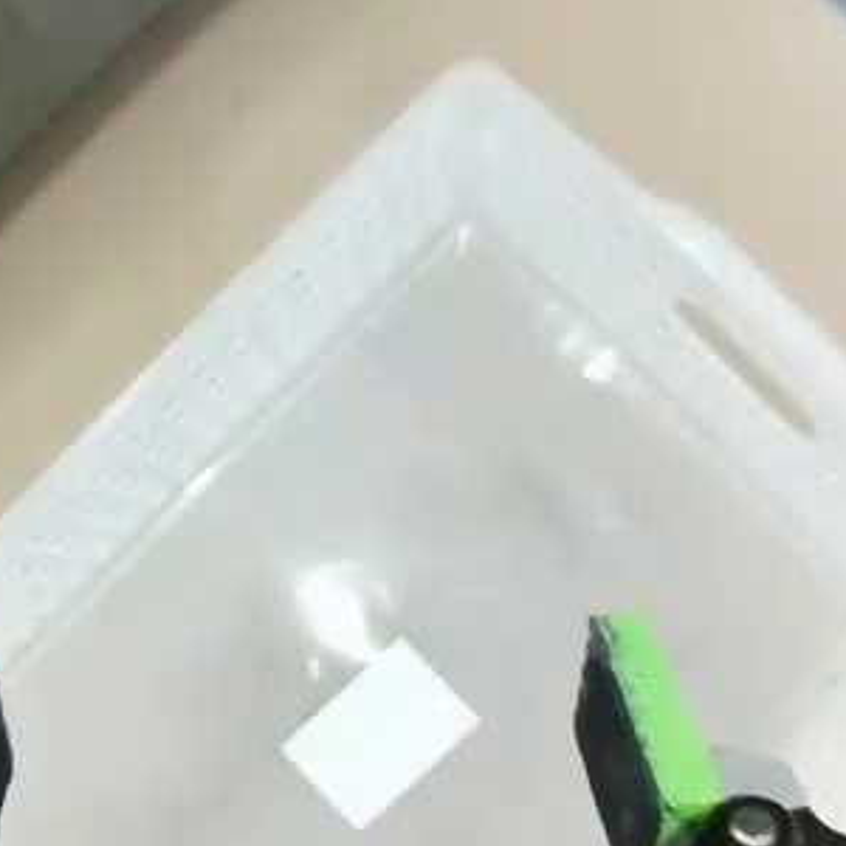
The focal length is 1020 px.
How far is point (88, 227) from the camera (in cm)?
33.6
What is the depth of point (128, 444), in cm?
25.9
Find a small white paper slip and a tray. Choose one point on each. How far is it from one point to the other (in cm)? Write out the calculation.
Small white paper slip: pixel (396, 723), depth: about 30.0 cm
Tray: pixel (503, 401), depth: about 30.7 cm
Offset in the image plane: about 10.3 cm
Depth offset = 30.7 - 30.0 = 0.7 cm
Total distance = sqrt(offset in the image plane^2 + depth offset^2) = sqrt(10.3^2 + 0.7^2) = 10.3 cm
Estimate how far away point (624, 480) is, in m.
0.299
